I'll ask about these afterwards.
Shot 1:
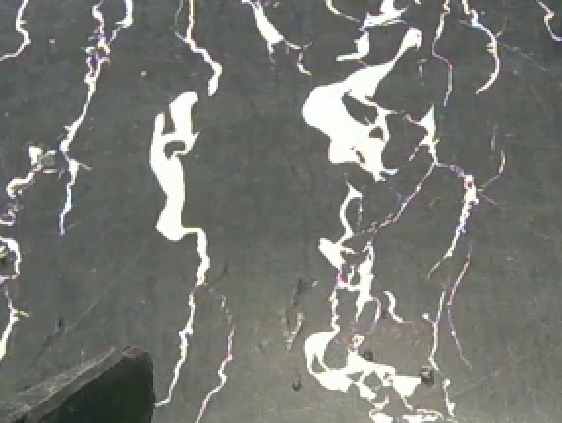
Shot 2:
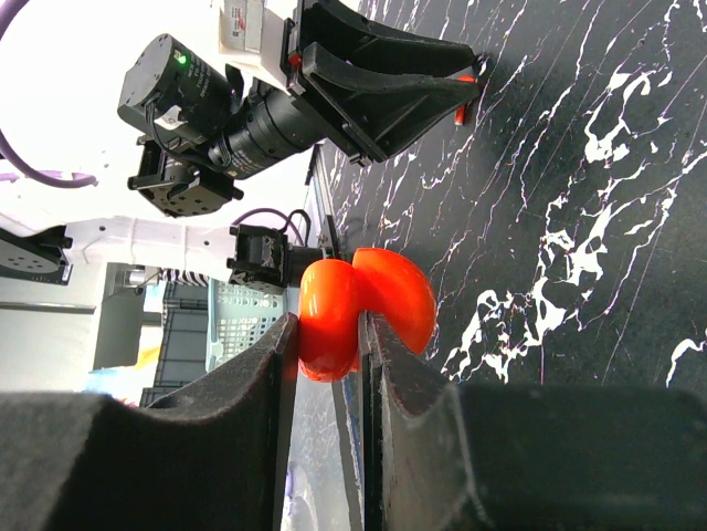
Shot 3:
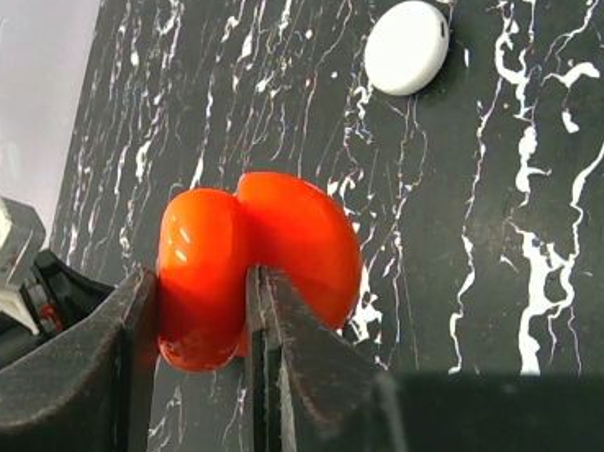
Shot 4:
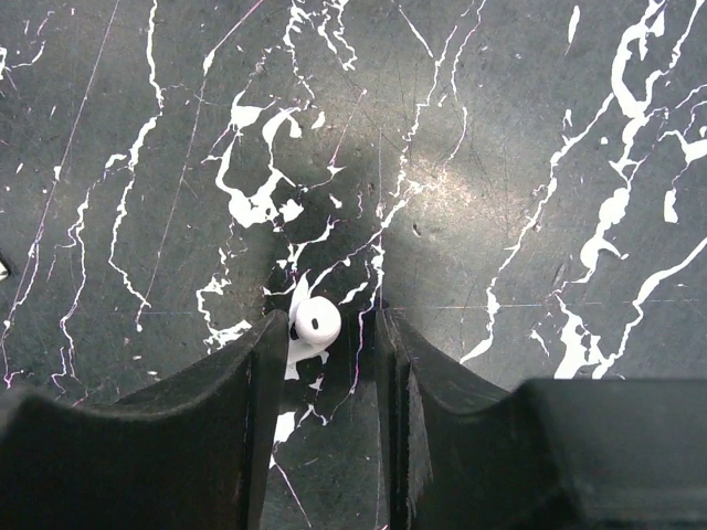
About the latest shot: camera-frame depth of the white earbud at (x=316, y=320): 153 millimeters
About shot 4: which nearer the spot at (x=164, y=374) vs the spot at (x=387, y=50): the spot at (x=387, y=50)
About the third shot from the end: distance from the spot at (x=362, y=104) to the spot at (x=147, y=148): 198 millimeters
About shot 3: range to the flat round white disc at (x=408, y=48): 332 millimeters
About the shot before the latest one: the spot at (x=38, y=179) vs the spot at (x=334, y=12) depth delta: 418 millimeters
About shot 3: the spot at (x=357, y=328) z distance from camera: 350 millimeters
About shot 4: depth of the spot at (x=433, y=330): 156 millimeters
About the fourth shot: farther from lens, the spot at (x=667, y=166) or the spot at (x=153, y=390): the spot at (x=667, y=166)
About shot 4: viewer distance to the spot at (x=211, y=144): 143 millimeters
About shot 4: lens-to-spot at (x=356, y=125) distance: 142 millimeters
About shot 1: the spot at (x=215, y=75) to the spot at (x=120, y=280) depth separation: 34 millimeters
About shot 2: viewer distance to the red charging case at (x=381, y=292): 150 millimeters
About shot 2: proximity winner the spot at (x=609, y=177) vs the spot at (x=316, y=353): the spot at (x=316, y=353)
